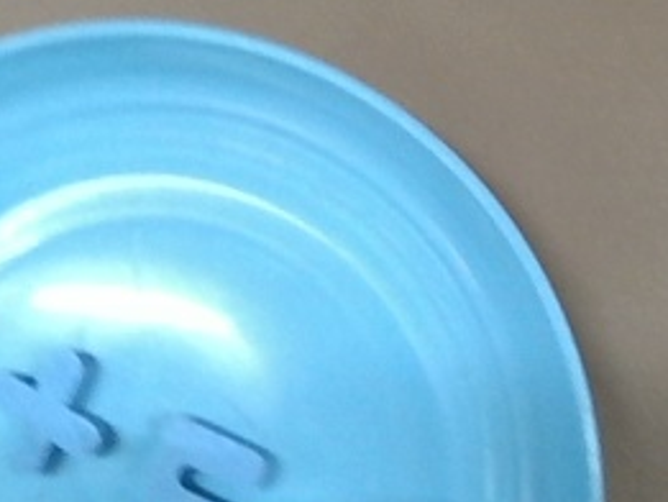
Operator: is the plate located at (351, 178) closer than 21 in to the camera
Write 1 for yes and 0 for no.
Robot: 1
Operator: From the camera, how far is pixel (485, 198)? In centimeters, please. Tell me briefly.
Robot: The z-distance from the camera to pixel (485, 198) is 21 cm.
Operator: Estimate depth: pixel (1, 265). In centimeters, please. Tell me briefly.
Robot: The distance from the camera to pixel (1, 265) is 23 cm.
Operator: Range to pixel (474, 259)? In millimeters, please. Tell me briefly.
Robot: Pixel (474, 259) sits 211 mm from the camera.
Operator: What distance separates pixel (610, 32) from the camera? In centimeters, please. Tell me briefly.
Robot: Seen from the camera, pixel (610, 32) lies at a depth of 23 cm.
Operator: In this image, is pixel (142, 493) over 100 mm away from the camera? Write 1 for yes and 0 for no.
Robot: 1
